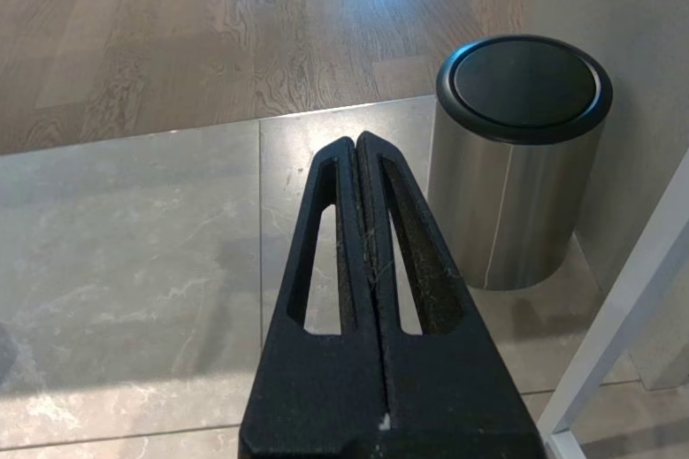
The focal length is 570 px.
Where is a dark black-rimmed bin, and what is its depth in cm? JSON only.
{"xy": [523, 89], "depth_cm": 66.5}
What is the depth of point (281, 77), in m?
1.177
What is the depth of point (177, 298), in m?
0.862
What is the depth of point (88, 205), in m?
1.009
